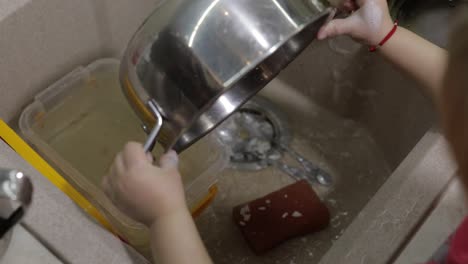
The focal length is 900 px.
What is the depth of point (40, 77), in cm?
98.1
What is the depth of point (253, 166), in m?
1.093
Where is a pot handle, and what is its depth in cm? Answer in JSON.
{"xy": [155, 128], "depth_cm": 78.9}
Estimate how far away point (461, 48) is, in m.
0.683
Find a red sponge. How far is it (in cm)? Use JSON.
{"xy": [281, 216], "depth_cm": 100.9}
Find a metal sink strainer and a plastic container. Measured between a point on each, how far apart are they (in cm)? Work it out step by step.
Metal sink strainer: pixel (265, 142), depth ≈ 111.3 cm
Plastic container: pixel (100, 135), depth ≈ 102.4 cm
Gap across the image ≈ 19.1 cm
Depth gap = 111.3 - 102.4 = 8.9 cm
Total distance = sqrt(gap across the image^2 + depth gap^2) = sqrt(19.1^2 + 8.9^2) = 21.1 cm
